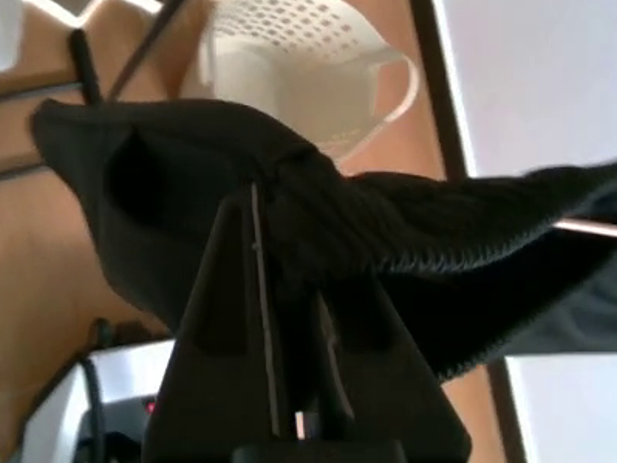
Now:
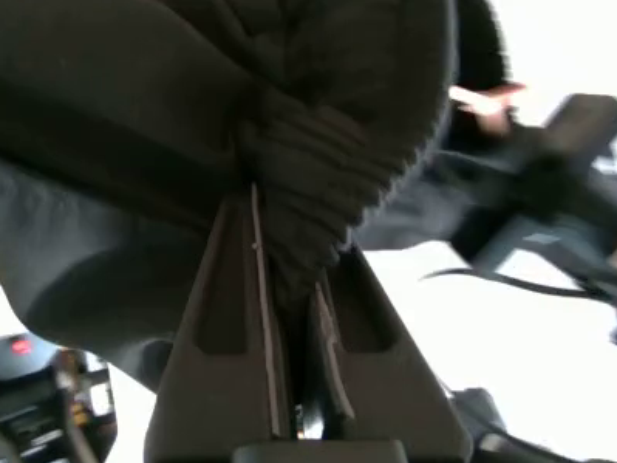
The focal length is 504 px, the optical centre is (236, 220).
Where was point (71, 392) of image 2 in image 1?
hidden
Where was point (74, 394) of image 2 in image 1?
out of view
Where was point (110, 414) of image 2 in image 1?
out of view
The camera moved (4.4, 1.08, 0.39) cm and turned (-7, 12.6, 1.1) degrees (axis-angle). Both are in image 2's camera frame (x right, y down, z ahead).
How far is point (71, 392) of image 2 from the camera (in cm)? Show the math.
Same point in image 1: hidden, so can't triangulate
Depth by eye ≈ 100.9 cm
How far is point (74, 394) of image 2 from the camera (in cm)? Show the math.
Same point in image 1: out of view, so can't triangulate
Depth by eye ≈ 103.0 cm
